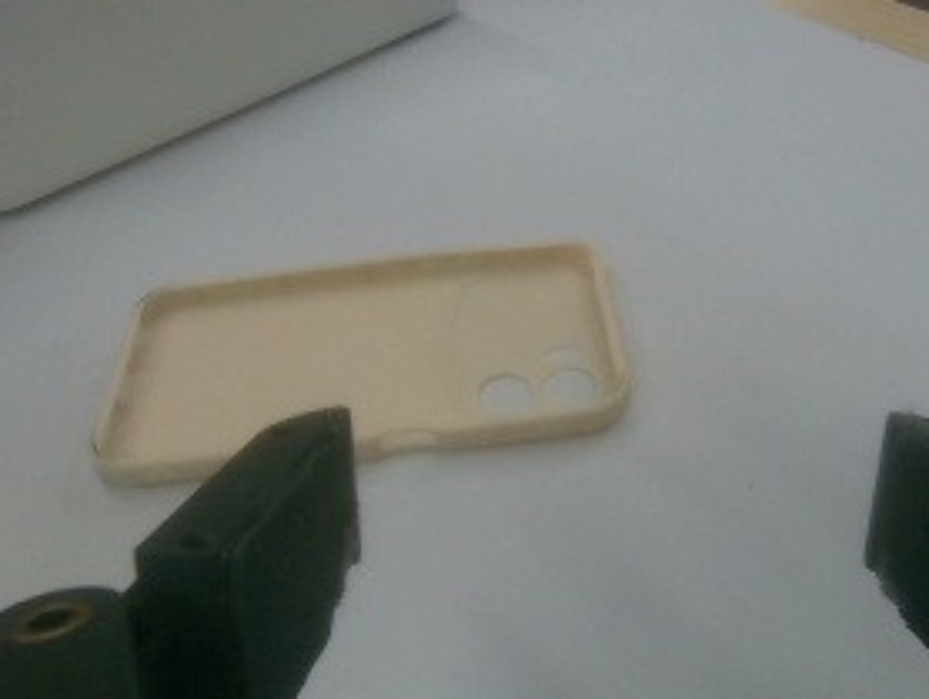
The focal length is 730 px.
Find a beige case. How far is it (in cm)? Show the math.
Pixel: (462, 342)
Edge pixels: (115, 389), (616, 332)
Apparent size = √((616 - 115)² + (389 - 332)²) = 504 px
Real size ≈ 16.7 cm
Depth = focal length × real size / apparent size = 730 × 16.7 / 504 = 24.2 cm
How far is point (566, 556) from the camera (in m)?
0.201
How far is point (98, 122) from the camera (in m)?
0.303
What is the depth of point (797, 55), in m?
0.356
